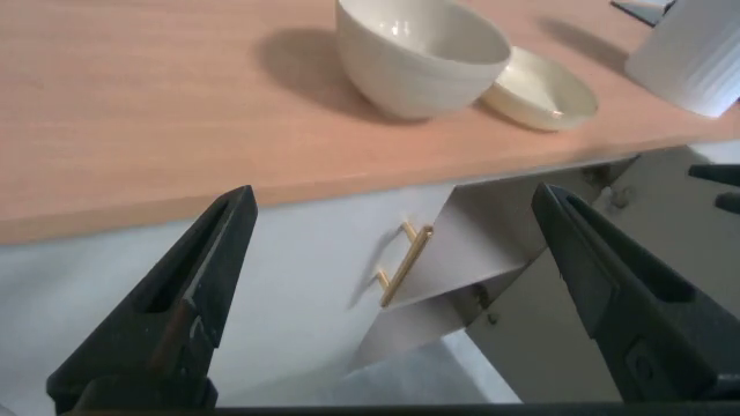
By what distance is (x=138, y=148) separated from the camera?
20.3 centimetres

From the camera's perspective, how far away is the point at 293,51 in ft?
1.152

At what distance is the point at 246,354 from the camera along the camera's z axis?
0.446 metres

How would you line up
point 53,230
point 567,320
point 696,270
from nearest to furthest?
point 53,230 < point 696,270 < point 567,320

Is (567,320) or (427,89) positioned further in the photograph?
(567,320)

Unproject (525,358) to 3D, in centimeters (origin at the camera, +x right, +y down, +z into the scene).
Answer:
(35.1, 33.3, 84.5)

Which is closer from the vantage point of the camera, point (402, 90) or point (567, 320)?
point (402, 90)

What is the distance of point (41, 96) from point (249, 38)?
0.596ft

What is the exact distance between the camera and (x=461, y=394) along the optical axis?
980mm

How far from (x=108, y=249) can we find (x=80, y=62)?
0.465 feet

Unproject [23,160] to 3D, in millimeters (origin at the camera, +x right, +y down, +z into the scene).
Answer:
(-167, -25, 177)

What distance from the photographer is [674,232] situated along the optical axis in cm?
55.2

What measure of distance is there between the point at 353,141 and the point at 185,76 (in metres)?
0.131

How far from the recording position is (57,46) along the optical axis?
252mm

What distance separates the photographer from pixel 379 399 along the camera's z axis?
0.916m

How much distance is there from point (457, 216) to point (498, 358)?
378mm

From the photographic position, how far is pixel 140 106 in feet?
0.753
